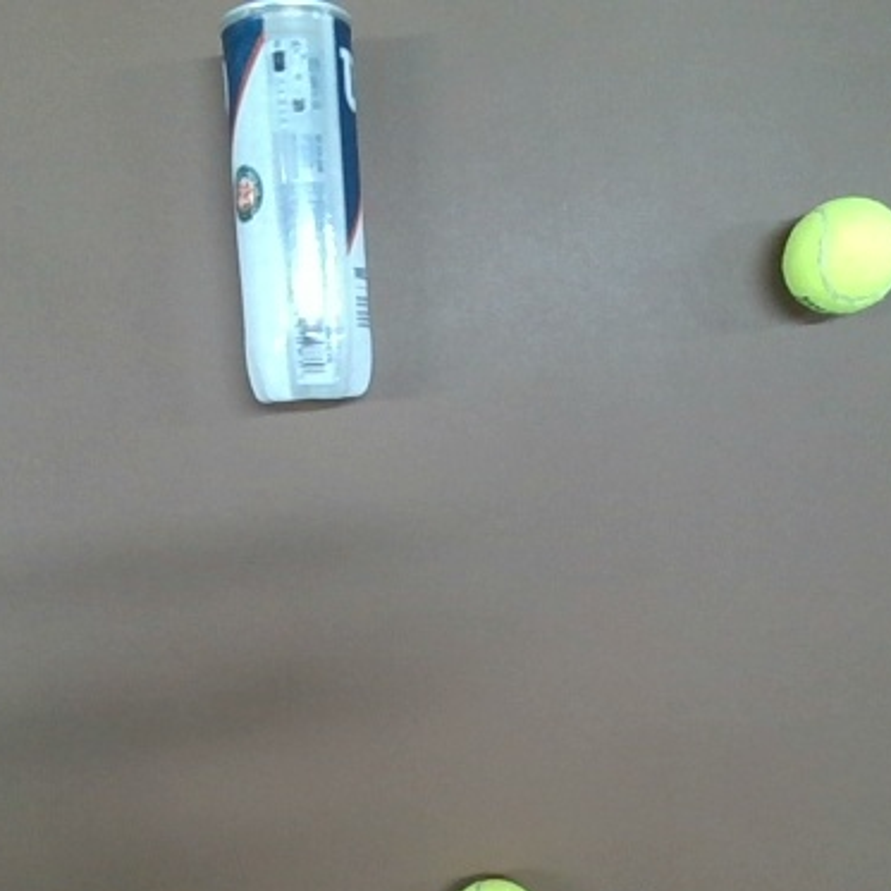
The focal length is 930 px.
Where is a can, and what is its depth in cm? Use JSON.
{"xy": [290, 96], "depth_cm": 49.1}
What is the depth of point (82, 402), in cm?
59.6
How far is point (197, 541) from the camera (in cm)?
61.5
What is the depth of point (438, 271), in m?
0.577
